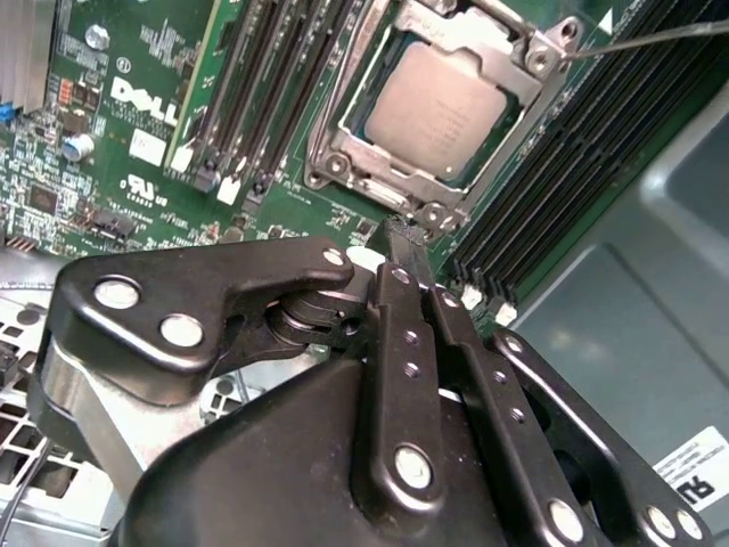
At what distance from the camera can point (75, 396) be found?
0.070m

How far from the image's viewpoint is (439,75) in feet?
0.528

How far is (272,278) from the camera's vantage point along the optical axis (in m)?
0.095

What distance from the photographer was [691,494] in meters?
0.124

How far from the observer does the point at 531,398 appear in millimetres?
110

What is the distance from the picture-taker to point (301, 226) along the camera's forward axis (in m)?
0.205

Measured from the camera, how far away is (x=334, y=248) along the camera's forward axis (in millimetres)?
118

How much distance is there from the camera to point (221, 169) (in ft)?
0.580

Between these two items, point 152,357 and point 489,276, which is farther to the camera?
point 489,276

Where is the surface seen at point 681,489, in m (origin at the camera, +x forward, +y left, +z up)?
(0.127, -0.091, -0.062)

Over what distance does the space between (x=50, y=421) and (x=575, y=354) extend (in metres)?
0.177

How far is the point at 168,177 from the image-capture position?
0.192 m

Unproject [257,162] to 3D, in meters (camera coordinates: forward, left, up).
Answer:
(0.184, 0.043, 0.044)

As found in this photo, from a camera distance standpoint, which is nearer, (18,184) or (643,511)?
(643,511)

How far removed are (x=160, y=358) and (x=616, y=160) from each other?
0.620ft

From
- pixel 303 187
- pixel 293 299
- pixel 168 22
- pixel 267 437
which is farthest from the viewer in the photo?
pixel 303 187

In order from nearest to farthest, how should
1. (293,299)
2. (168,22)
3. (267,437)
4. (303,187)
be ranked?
(267,437)
(293,299)
(168,22)
(303,187)

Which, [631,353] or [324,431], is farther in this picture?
[631,353]

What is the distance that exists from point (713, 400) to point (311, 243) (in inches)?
4.87

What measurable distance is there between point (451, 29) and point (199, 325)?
134mm

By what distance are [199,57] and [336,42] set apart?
0.050 metres

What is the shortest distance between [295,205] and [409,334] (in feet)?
0.388

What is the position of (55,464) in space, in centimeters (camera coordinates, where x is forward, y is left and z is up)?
(20.5, 14.2, -8.9)
